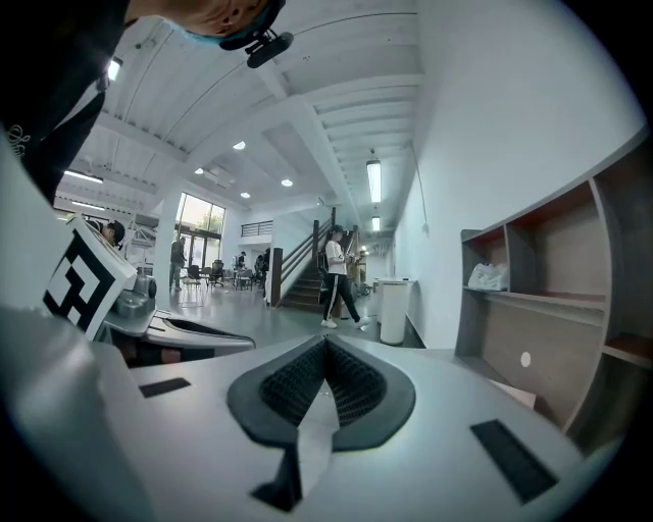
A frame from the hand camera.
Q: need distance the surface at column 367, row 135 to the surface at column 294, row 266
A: 3.11 m
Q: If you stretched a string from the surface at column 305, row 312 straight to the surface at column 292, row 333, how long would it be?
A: 1.01 m
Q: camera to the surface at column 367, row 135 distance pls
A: 1.67 m
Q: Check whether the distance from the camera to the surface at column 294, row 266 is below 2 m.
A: no
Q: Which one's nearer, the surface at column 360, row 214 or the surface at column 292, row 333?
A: the surface at column 292, row 333
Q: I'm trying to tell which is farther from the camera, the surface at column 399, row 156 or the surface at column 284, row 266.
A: the surface at column 284, row 266
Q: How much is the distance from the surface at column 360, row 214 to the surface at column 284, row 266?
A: 2.55 m
